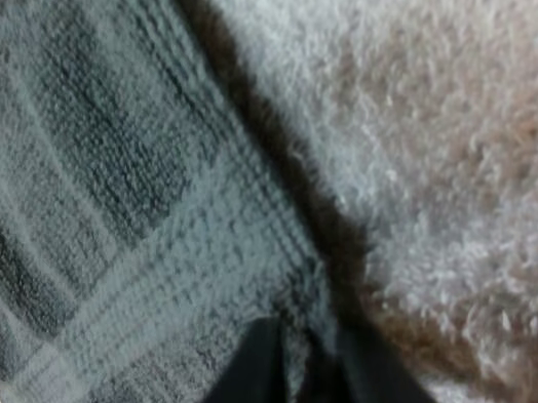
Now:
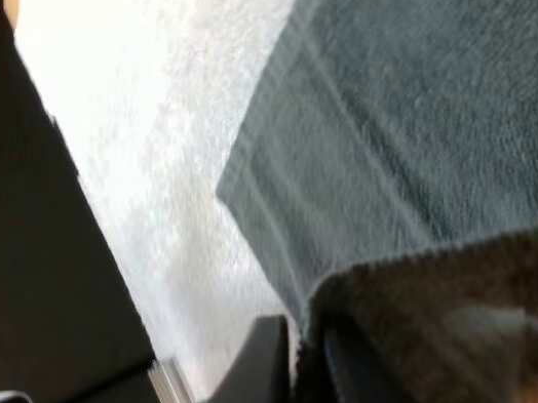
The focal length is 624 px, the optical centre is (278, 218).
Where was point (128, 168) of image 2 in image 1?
out of view
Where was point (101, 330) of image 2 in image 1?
out of view
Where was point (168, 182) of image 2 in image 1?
out of view
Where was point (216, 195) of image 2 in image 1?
out of view
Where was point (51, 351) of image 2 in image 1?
out of view
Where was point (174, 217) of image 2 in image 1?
out of view
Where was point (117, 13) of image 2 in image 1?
out of view
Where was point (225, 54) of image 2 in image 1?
out of view
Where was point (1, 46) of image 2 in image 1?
out of view
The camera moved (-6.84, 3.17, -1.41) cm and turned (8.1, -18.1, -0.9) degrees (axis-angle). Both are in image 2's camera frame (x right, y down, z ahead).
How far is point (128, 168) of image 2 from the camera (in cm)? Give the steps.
Same point in image 1: out of view, so can't triangulate
Depth by eye ~ 57.2 cm
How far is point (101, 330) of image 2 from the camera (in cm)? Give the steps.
Same point in image 1: out of view, so can't triangulate
Depth by eye ~ 105.7 cm
